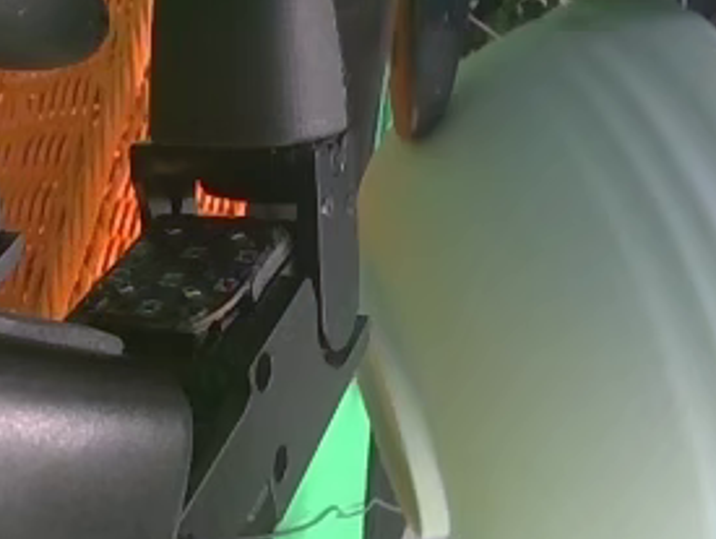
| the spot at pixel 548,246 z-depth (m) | 0.24 |
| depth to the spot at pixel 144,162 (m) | 0.14 |
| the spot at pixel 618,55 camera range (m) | 0.25 |
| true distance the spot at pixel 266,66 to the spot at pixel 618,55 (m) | 0.15 |
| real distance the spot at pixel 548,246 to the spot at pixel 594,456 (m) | 0.05 |
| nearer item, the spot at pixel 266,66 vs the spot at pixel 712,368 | spot at pixel 266,66 |
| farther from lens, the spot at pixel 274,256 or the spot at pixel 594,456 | spot at pixel 594,456 |
